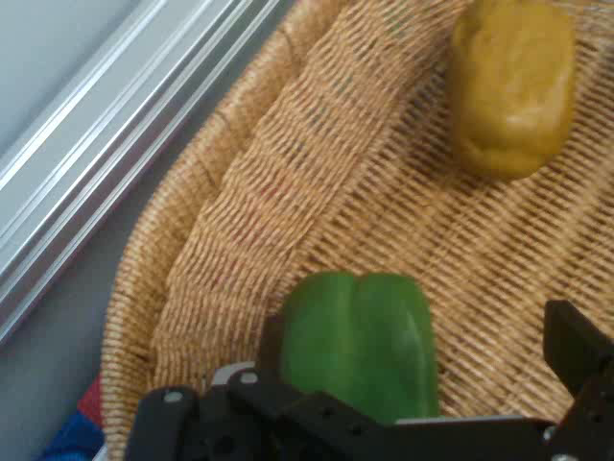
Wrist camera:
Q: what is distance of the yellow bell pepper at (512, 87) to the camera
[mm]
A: roughly 244 mm
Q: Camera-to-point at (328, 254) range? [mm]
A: roughly 280 mm
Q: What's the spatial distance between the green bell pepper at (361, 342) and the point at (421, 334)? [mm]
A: roughly 22 mm
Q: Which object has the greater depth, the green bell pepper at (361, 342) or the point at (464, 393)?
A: the point at (464, 393)
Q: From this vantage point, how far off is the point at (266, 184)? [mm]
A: roughly 271 mm
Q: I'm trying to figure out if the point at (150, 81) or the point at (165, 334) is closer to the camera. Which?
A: the point at (165, 334)
